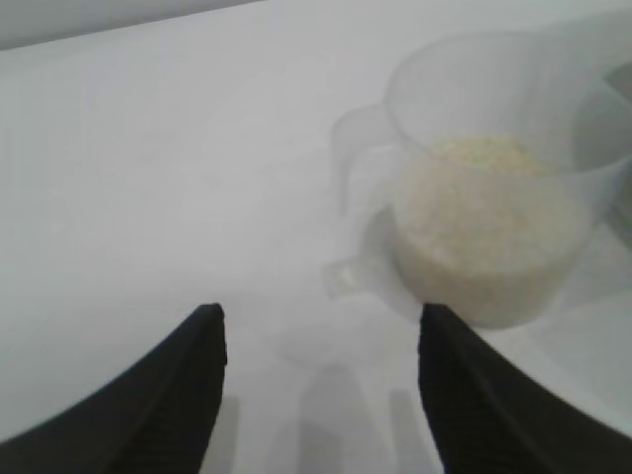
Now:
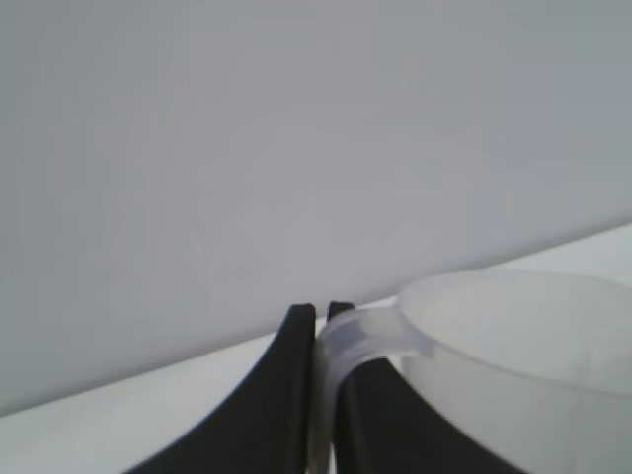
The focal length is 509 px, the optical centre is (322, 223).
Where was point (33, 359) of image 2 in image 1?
out of view
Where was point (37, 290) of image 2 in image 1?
out of view
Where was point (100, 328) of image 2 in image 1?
out of view
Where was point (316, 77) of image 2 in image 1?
out of view
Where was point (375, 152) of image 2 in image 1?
out of view
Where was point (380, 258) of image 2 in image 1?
out of view
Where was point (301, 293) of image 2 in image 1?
out of view
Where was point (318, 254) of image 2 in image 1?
out of view
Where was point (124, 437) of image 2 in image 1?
[118, 55]
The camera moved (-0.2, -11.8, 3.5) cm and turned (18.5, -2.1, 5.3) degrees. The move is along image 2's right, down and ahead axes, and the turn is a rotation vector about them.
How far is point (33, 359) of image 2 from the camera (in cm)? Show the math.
In image 1: out of view, so can't triangulate
Depth ~ 34.3 cm
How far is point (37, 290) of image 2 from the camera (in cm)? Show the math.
In image 1: out of view, so can't triangulate
Depth ~ 32.4 cm
